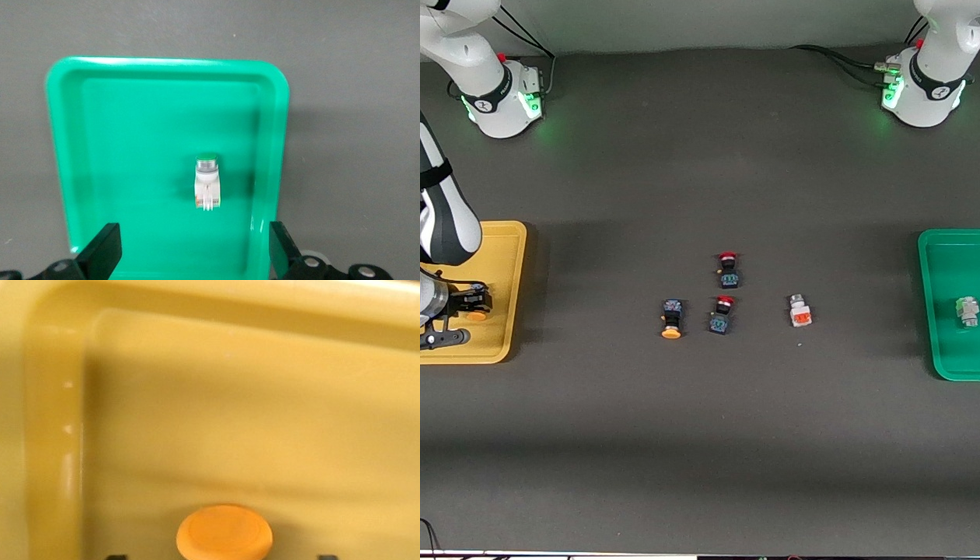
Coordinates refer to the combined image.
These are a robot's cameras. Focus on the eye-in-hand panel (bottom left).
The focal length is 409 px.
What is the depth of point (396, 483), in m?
0.18
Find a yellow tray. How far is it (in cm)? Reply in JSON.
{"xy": [39, 390], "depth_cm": 14.3}
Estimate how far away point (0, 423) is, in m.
0.14
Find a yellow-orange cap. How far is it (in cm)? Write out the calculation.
Pixel: (226, 542)
Endpoints: (176, 539), (272, 539)
Size in pixels = 272 - 176 = 96 px
True size: about 3.8 cm
Depth = focal length * true size / size in pixels = 409 * 3.8 / 96 = 16.2 cm
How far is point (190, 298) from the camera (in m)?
0.14
